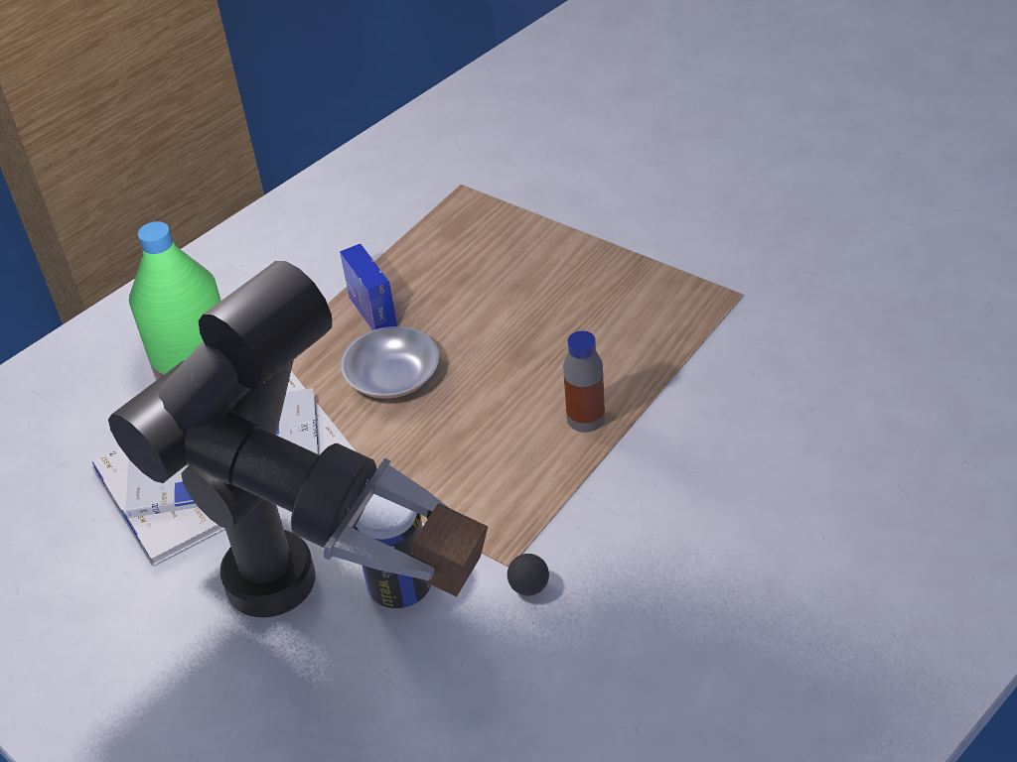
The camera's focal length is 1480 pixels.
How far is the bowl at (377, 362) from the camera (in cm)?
174.5
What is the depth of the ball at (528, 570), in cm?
151.6
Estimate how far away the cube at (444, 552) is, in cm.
120.7
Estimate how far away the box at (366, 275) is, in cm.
181.6
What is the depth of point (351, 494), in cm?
119.1
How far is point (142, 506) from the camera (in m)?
1.597
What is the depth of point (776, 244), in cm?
186.0
